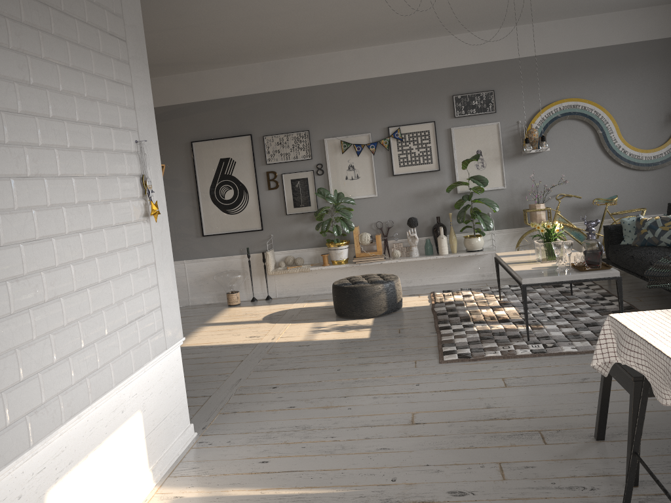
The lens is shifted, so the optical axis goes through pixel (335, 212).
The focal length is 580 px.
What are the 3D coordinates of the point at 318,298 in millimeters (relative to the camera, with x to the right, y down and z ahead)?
(-204, 1062, 7070)

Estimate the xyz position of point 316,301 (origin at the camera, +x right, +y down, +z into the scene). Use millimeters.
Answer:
(-232, 1077, 6960)

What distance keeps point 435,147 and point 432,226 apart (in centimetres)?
98

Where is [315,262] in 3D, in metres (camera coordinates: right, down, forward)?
(-0.25, 0.65, 7.40)

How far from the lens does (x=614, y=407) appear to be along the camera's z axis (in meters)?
3.19

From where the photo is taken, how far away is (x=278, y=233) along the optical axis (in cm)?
744

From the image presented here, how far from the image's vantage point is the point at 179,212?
7.59 meters

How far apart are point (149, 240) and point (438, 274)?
4.72 m

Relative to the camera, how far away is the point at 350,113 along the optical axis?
7.21 metres

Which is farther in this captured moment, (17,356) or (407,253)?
(407,253)

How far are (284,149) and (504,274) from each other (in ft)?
10.3

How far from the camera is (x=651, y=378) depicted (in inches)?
73.9

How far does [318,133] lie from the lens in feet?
23.9

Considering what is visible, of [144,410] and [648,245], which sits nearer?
[144,410]

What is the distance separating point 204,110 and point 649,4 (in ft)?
17.7

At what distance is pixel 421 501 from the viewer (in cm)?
250

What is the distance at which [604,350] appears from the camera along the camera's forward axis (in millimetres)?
2231

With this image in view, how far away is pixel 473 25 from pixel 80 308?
18.2ft

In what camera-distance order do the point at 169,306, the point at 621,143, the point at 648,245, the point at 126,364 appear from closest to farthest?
the point at 126,364 < the point at 169,306 < the point at 648,245 < the point at 621,143

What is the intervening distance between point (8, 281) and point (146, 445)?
129 centimetres

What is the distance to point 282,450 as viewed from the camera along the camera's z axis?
3.12 m

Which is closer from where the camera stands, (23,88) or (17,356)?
(17,356)

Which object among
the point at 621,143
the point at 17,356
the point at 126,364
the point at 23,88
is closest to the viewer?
the point at 17,356
